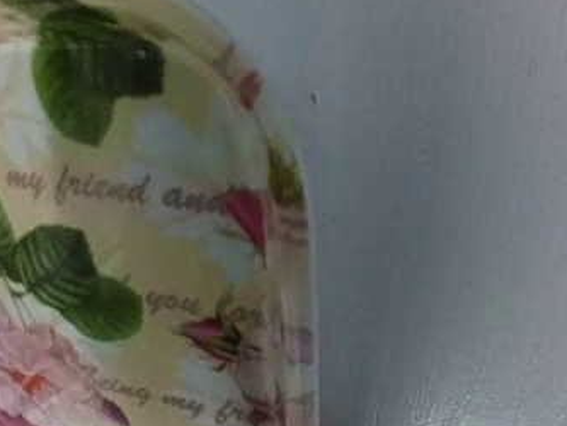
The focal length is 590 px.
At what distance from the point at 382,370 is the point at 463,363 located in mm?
12

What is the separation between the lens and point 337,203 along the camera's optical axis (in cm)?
7.1

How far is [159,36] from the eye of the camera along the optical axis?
0.064 m

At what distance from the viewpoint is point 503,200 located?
0.212 feet

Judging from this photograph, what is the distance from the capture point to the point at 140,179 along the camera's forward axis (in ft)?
0.242

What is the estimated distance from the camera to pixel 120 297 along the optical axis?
8.3 centimetres

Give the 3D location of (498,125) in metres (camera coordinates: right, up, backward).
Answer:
(0.024, 0.010, -0.061)

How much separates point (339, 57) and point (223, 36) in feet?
0.044

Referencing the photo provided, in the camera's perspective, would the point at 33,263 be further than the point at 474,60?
Yes

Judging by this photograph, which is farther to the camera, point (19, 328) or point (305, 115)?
point (19, 328)

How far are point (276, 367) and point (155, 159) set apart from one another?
0.033 metres

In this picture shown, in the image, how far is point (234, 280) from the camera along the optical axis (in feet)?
0.251

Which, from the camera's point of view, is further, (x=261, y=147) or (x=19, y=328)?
(x=19, y=328)

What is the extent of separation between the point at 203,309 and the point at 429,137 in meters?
0.039

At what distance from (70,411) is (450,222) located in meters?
0.075

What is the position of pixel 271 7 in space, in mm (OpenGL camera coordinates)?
(-1, 23, -62)

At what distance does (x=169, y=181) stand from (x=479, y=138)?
1.49 inches

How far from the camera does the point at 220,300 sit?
0.079 m

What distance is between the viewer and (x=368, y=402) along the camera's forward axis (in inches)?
3.29

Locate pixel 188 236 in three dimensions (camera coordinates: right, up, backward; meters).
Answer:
(-0.012, -0.003, -0.076)

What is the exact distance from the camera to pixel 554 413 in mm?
76
